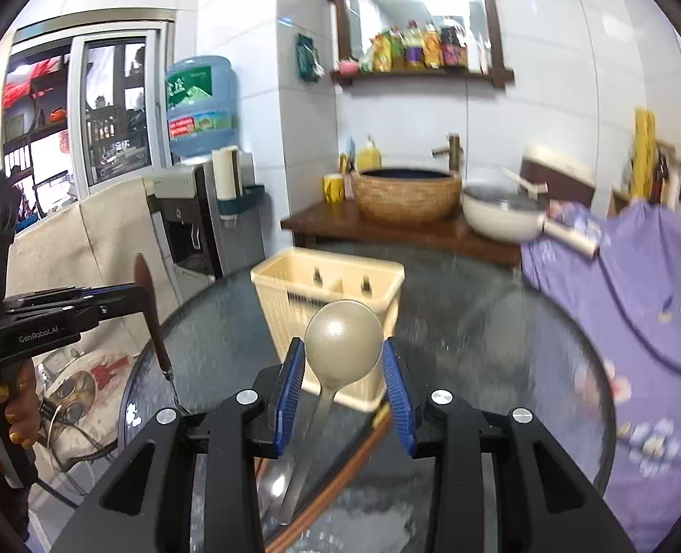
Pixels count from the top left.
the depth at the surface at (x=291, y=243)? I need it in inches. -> The camera is separated from the surface at (x=291, y=243) by 42.5 in.
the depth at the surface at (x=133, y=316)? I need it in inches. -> The camera is separated from the surface at (x=133, y=316) by 36.4 in.
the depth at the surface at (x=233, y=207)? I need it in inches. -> The camera is separated from the surface at (x=233, y=207) by 33.5 in.
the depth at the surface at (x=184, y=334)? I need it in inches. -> The camera is separated from the surface at (x=184, y=334) by 16.9 in.
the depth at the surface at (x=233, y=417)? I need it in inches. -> The camera is separated from the surface at (x=233, y=417) by 2.7 in.
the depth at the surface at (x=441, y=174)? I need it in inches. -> The camera is separated from the surface at (x=441, y=174) by 37.5 in.
